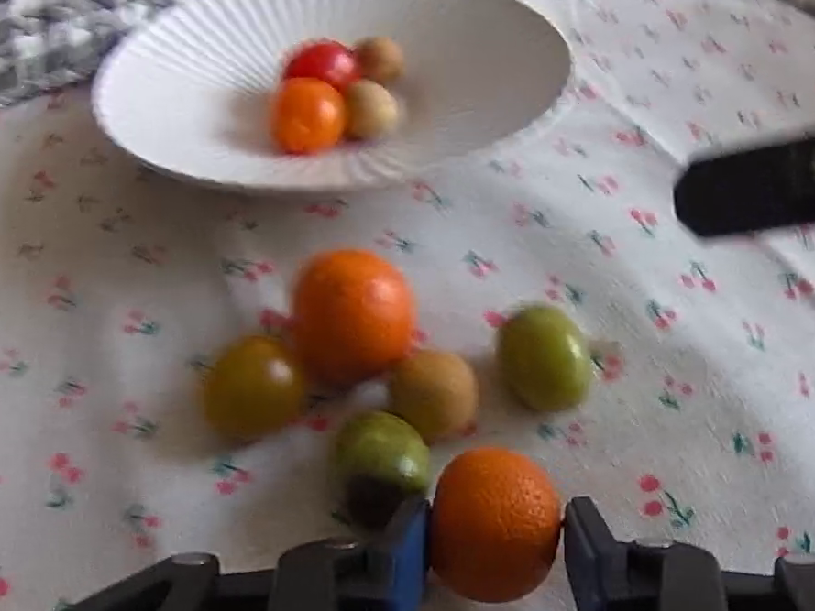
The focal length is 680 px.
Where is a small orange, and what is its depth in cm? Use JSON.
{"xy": [495, 523], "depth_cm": 13.5}
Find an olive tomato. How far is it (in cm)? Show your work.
Location: (252, 382)
Edges: (226, 348), (274, 433)
Size in the image = sqrt((274 - 226)**2 + (433 - 348)**2) = 98 px
Physical size ~ 2.8 cm
Distance = focal length * physical size / size in the image = 680 * 2.8 / 98 = 19.4 cm
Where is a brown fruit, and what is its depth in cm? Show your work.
Location: (433, 392)
Edges: (401, 362), (474, 425)
Size in the image = sqrt((474 - 401)**2 + (425 - 362)**2) = 96 px
Physical size ~ 2.8 cm
Distance = focal length * physical size / size in the image = 680 * 2.8 / 96 = 19.8 cm
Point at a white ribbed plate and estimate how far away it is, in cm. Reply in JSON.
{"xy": [159, 102], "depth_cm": 26.3}
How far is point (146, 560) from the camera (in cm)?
16.4
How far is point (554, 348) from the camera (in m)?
0.204
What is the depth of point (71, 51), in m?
0.299
